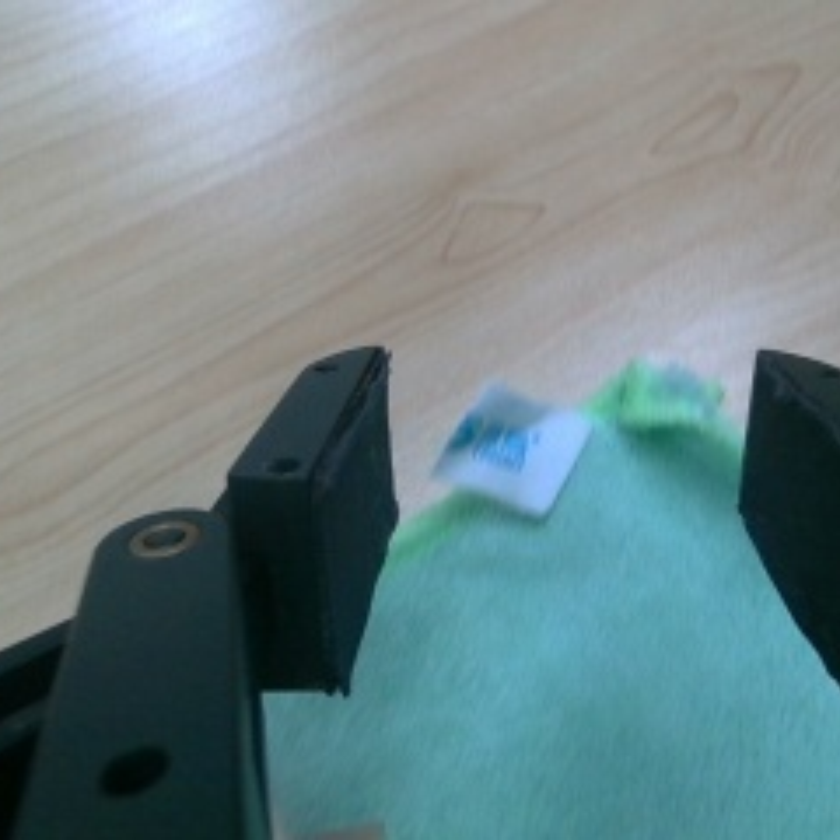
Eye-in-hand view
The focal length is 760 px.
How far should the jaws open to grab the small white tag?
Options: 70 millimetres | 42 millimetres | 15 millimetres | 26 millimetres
26 millimetres
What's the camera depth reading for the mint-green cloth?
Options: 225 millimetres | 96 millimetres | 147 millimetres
147 millimetres
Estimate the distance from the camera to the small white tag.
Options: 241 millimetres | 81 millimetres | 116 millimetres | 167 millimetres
167 millimetres
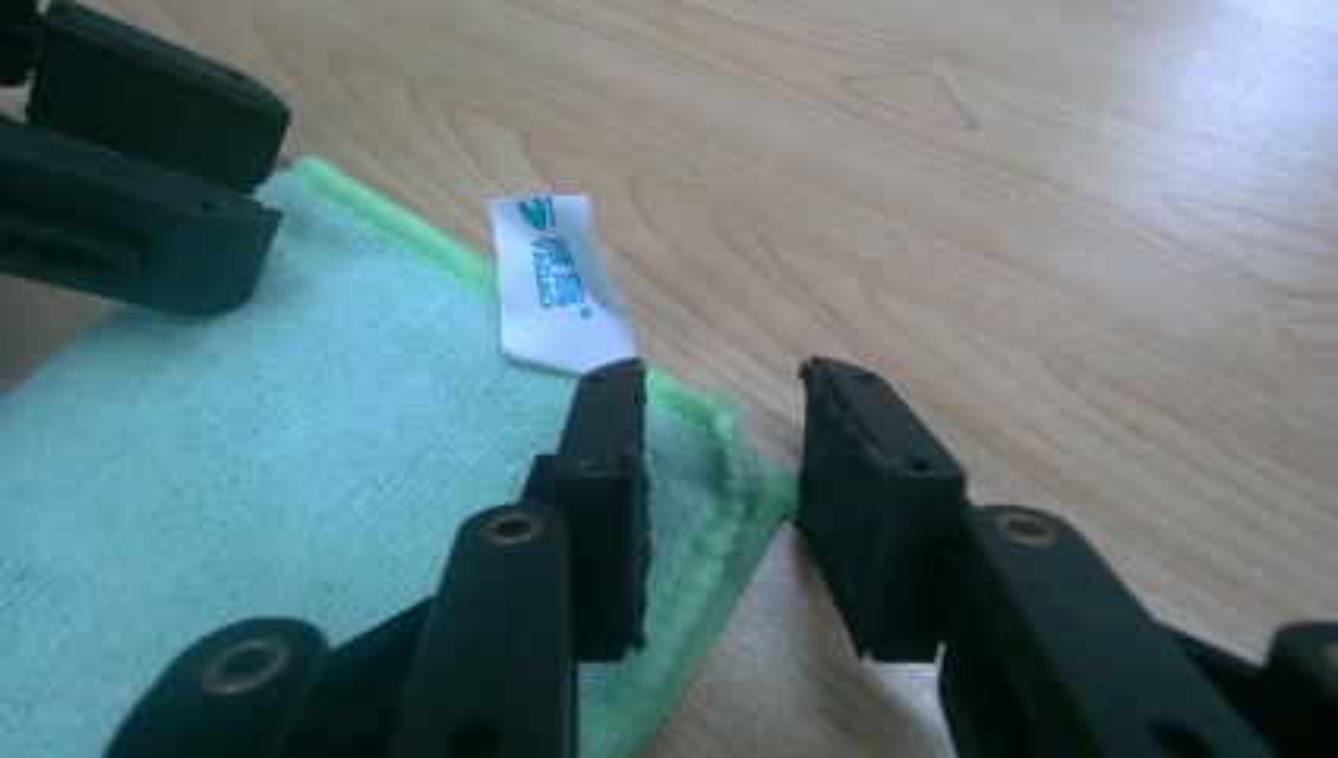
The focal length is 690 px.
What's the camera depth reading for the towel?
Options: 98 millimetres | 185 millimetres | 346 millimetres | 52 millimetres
98 millimetres
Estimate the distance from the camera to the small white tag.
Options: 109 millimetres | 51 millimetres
109 millimetres
